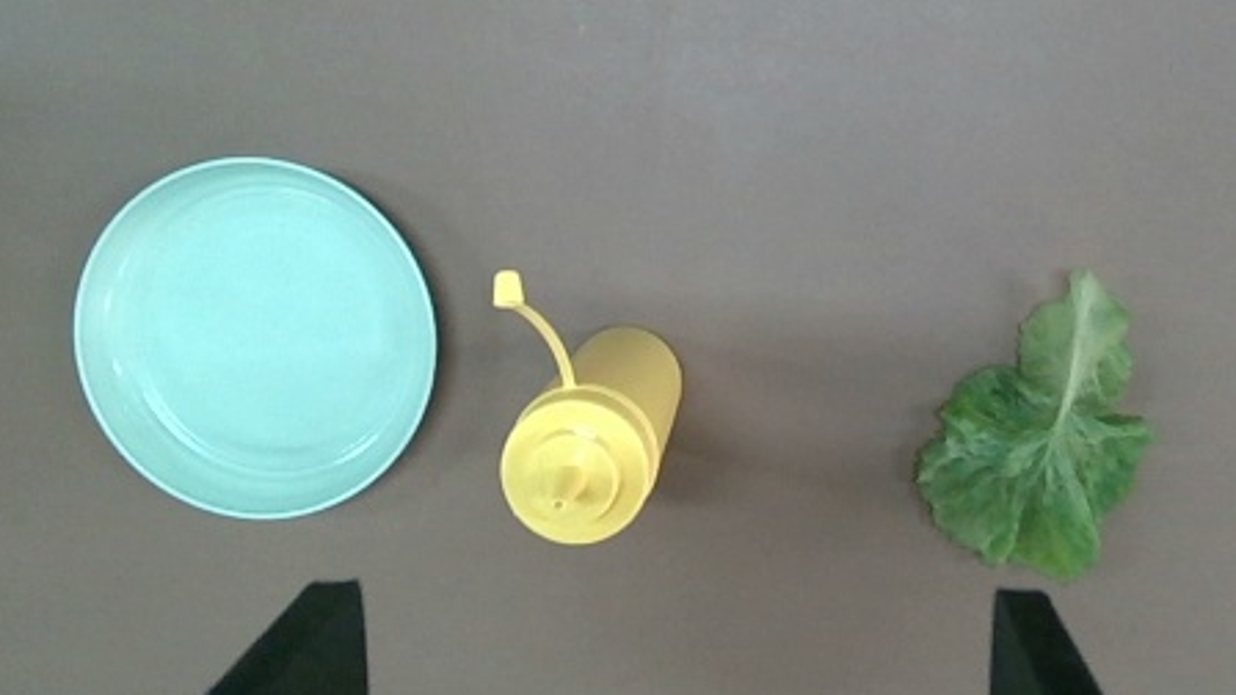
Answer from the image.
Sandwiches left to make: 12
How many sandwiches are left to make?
12 sandwiches

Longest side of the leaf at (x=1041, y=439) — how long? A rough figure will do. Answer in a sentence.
In the real world, the longest dimension of the leaf at (x=1041, y=439) is about 160 mm.

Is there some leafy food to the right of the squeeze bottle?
Yes, there is.

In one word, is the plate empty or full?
Empty

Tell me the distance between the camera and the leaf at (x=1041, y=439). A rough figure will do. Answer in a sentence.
The leaf at (x=1041, y=439) is at a depth of 578 mm.

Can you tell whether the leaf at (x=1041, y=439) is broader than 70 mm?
Yes

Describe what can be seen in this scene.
A round light turquoise plate, a yellow squeeze bottle and a green lettuce leaf are spread out in a row on a plain grey-brown surface. Two dark gripper fingers show at the bottom edge of the photo.

